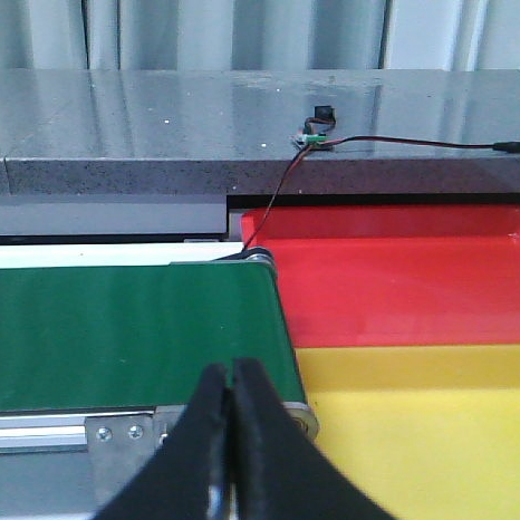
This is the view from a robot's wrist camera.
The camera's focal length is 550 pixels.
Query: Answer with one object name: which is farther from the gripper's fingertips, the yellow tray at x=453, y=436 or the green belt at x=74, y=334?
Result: the yellow tray
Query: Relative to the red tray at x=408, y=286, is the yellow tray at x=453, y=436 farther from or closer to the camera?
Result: closer
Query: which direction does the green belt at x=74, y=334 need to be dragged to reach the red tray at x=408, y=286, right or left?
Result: right
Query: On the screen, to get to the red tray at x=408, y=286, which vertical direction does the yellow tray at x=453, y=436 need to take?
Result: up
